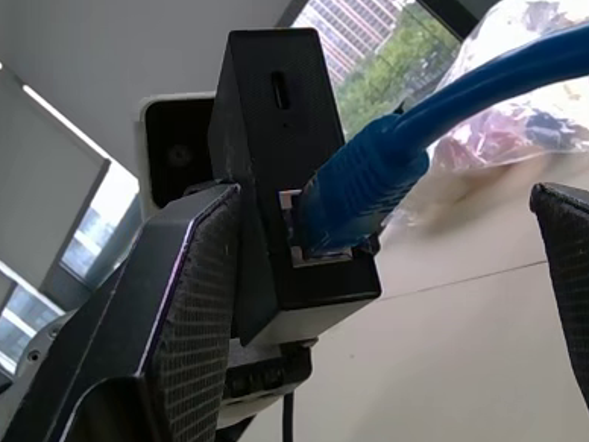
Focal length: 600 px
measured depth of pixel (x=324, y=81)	12.2 centimetres.
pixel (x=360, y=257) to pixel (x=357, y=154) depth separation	2.6 centimetres.
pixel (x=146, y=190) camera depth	20.1 centimetres.
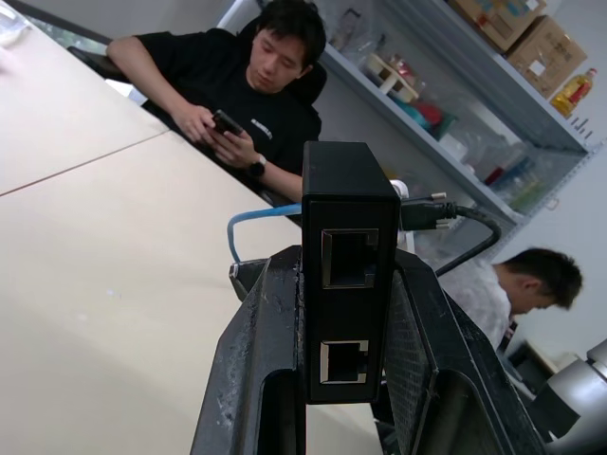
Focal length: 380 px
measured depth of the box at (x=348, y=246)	8.0 centimetres.
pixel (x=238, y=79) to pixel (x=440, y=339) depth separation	97.8 centimetres.
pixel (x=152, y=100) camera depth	89.2 centimetres.
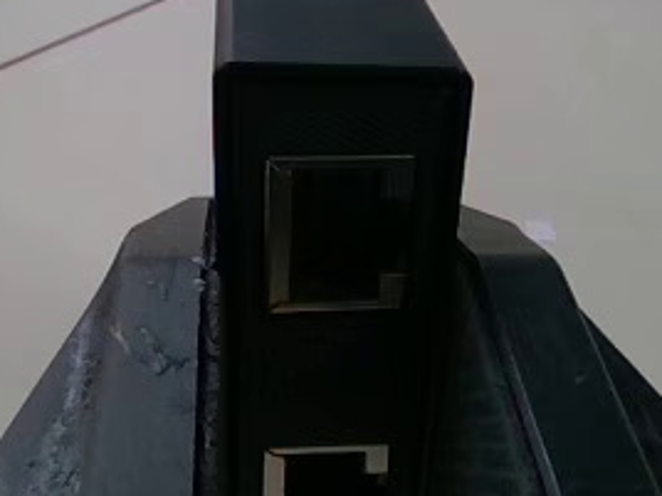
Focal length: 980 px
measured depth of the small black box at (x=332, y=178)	7.7 centimetres.
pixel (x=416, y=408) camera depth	8.1 centimetres.
